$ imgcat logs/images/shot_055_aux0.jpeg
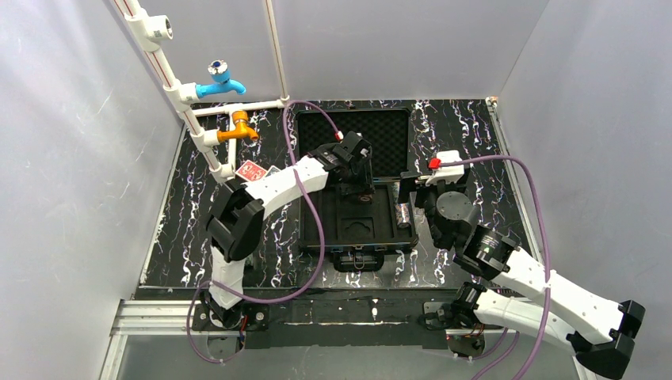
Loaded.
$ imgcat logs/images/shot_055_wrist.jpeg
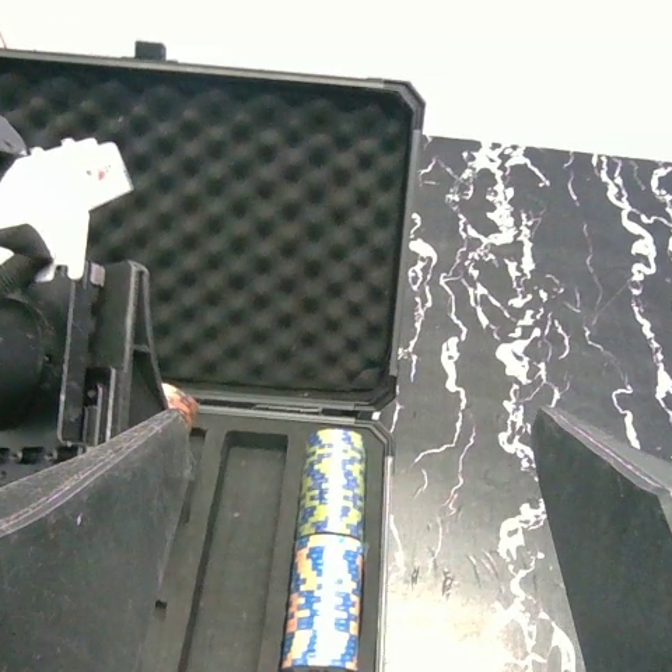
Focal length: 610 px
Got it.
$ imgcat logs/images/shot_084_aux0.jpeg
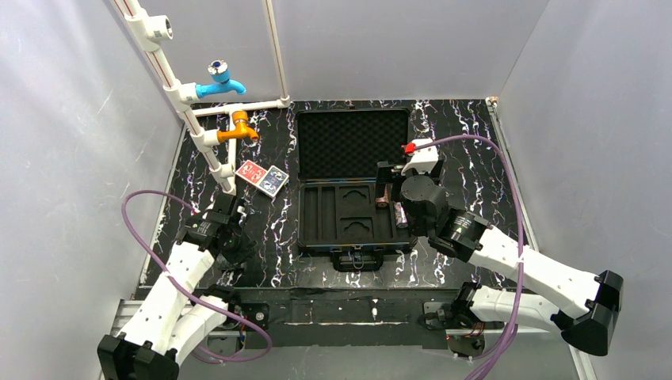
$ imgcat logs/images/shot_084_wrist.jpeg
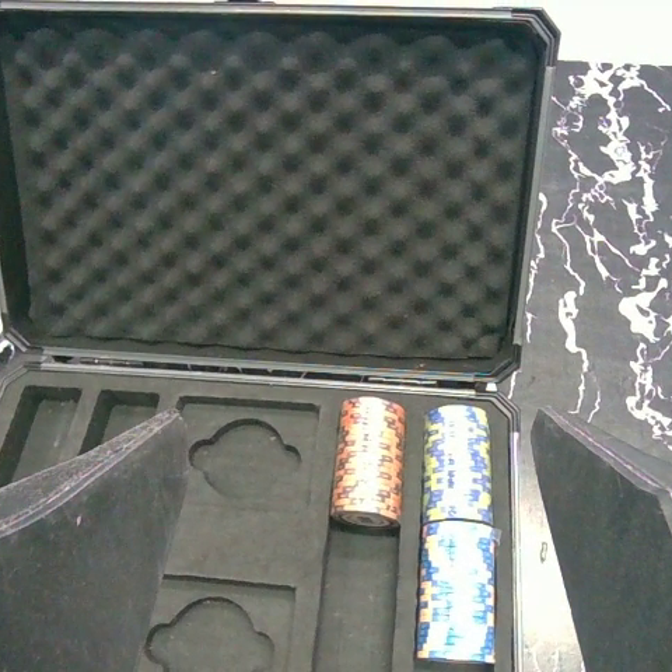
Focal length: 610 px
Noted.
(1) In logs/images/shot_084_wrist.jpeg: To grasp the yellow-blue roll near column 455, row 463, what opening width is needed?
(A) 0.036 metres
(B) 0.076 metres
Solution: A
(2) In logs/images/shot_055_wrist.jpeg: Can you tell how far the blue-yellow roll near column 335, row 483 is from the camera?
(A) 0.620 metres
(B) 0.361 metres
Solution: B
